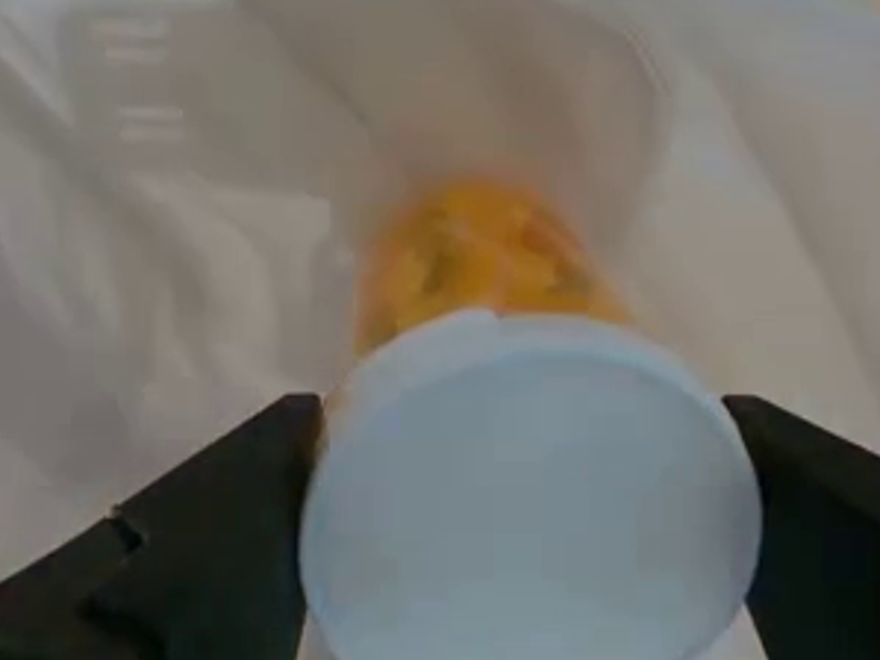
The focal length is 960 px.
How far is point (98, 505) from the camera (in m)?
0.18
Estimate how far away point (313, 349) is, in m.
0.17
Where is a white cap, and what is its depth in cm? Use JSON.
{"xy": [528, 543], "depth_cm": 9.2}
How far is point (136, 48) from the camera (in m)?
0.15
